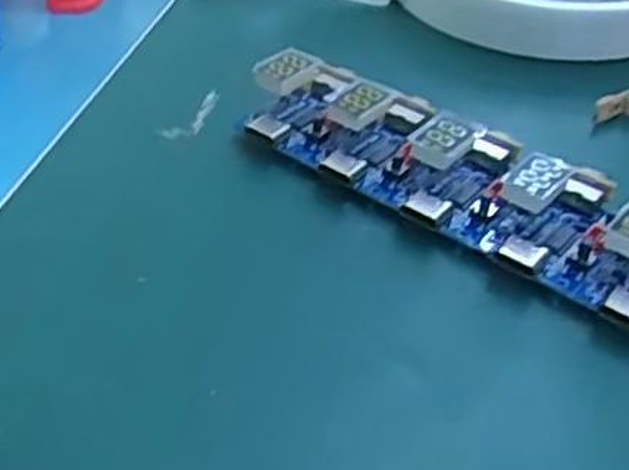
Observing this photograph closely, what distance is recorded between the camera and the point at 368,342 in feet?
0.797

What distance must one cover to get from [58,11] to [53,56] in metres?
0.096

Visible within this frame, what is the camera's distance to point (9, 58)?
5.048ft

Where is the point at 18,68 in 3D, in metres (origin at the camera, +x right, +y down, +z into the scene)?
(-0.519, -0.293, 1.560)

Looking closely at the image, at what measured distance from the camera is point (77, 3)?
163.9 centimetres

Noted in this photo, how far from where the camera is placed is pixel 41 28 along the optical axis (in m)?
1.611

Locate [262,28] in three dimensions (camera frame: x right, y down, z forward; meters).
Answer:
(-0.016, -0.062, 0.272)

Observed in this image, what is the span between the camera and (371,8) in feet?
0.891

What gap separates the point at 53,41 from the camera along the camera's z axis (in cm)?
161.1

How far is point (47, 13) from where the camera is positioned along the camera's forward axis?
1617 millimetres

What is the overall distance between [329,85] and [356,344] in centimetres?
7.1

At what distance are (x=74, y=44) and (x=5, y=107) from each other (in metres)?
0.209

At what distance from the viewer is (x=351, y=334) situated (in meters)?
0.245

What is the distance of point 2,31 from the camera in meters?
1.536

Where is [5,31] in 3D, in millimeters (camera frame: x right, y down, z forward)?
(-537, -354, 1541)
